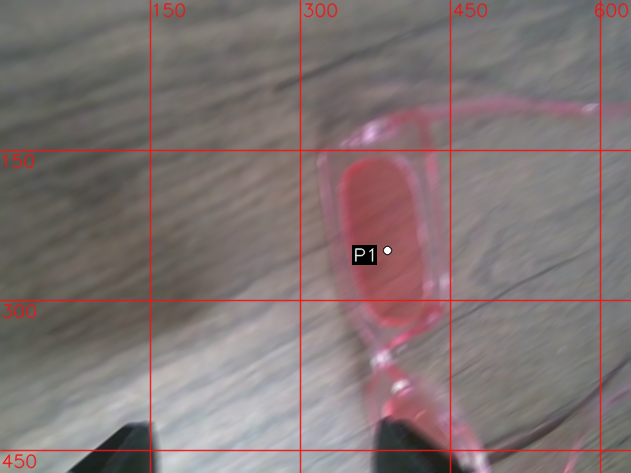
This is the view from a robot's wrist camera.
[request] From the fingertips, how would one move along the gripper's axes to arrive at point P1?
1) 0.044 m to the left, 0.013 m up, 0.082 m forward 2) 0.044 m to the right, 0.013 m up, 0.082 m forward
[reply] 2)
